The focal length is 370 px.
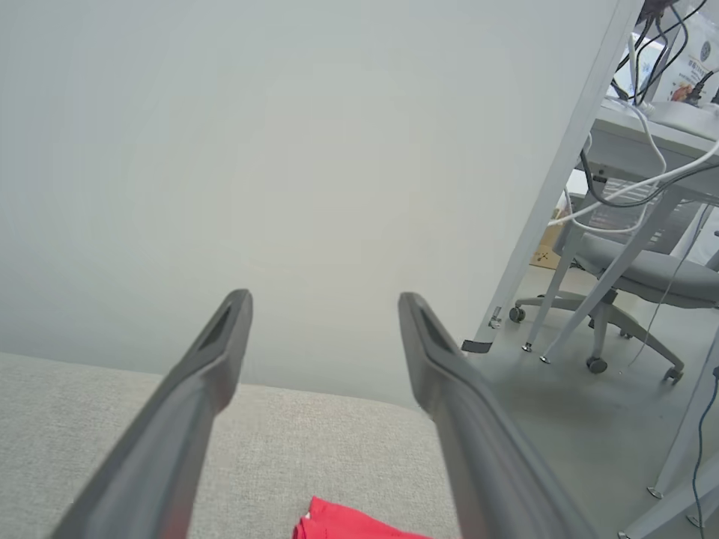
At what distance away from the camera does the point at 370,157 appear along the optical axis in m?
0.459

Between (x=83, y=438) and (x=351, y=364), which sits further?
(x=351, y=364)

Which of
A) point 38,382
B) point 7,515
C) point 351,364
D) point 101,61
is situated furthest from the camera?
point 351,364

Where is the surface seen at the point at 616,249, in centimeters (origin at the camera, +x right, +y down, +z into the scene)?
(85.5, -6.6, 132.6)

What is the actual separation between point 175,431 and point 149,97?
476 mm

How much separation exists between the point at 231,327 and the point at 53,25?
1.715 ft

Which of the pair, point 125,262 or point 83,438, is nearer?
point 83,438

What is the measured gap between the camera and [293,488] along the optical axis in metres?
0.302

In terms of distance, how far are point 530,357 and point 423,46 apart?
4.435 ft

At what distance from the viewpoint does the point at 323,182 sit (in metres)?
0.469

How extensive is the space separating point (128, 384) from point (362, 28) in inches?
18.05

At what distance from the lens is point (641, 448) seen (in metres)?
1.142

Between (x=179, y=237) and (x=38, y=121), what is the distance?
0.747 feet

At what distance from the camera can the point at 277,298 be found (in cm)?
53.3

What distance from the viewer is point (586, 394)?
1.331 meters

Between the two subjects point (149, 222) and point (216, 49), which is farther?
point (149, 222)

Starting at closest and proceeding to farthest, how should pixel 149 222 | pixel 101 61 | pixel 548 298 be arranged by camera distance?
pixel 101 61, pixel 149 222, pixel 548 298

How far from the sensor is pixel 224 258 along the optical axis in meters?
0.503

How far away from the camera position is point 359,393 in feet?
2.010

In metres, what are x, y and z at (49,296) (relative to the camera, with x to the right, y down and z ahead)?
(-0.478, 0.042, 0.505)

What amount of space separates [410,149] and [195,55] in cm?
27.5

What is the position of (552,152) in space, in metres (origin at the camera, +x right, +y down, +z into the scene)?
(0.227, -0.139, 0.462)

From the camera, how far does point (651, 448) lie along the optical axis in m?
1.148
